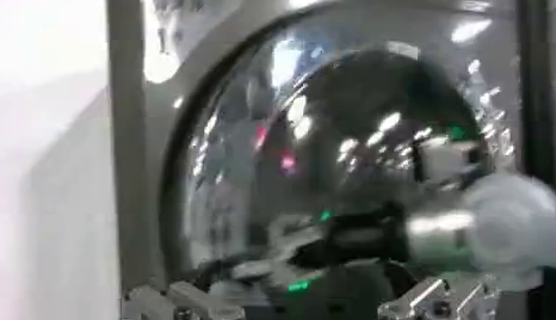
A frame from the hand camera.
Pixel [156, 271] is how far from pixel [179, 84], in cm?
23 cm
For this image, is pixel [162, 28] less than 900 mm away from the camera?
yes
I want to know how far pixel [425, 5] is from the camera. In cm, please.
59 cm
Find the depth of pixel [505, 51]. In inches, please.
26 in
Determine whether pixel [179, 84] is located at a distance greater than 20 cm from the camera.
yes
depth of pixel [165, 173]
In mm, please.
481 mm
